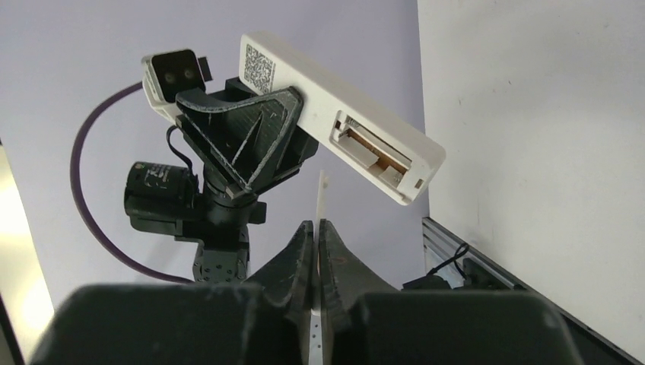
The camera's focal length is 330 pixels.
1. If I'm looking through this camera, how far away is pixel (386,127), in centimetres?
about 17.1cm
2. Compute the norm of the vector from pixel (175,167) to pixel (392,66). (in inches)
about 22.6in
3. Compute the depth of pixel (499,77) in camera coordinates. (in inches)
about 17.6in
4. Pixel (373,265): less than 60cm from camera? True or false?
false
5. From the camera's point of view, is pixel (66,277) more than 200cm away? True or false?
false
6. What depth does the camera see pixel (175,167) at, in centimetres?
about 32.6cm
